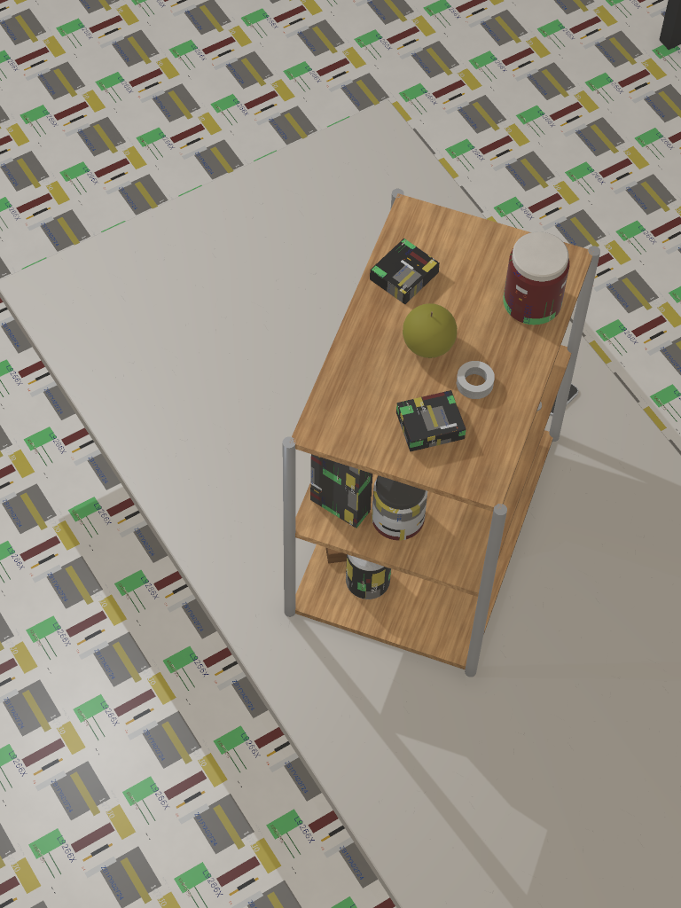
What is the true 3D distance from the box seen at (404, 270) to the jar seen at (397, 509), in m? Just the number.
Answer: 0.4
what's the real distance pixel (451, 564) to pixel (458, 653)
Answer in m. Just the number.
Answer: 0.3
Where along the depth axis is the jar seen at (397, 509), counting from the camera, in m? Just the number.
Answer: 2.9
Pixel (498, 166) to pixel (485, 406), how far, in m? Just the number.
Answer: 1.9
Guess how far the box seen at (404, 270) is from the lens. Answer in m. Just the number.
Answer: 2.9
